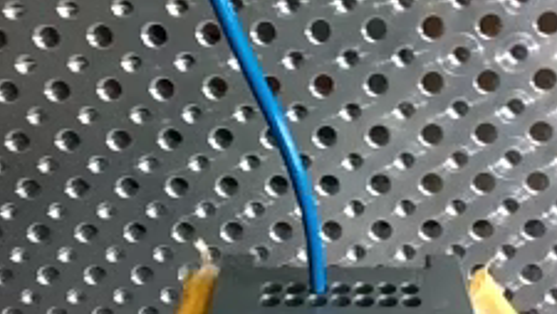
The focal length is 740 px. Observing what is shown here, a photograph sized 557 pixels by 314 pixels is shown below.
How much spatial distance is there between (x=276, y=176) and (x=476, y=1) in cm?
10.2

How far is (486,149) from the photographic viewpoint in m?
0.278

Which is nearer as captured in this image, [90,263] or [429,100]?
[429,100]

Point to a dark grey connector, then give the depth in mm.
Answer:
(340,310), 122 mm

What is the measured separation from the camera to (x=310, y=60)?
0.899 feet

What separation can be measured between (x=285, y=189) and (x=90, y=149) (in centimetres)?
7.8

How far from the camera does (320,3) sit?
0.266 m

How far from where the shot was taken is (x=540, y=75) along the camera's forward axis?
0.268m

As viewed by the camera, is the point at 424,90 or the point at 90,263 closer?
the point at 424,90

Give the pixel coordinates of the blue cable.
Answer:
[253,80]

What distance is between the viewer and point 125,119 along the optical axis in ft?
0.956

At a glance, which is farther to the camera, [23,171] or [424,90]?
[23,171]

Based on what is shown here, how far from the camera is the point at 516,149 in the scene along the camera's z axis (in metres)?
0.276

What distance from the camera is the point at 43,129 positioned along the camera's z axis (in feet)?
0.976

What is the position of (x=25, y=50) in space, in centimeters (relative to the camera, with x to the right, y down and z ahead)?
(-9.3, -3.9, 28.7)

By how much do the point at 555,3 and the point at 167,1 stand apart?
13.7 cm

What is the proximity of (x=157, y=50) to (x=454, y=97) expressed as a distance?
0.363ft

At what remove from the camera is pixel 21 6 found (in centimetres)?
28.5

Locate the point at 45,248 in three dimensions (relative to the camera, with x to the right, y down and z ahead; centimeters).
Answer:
(-9.7, 3.8, 31.7)
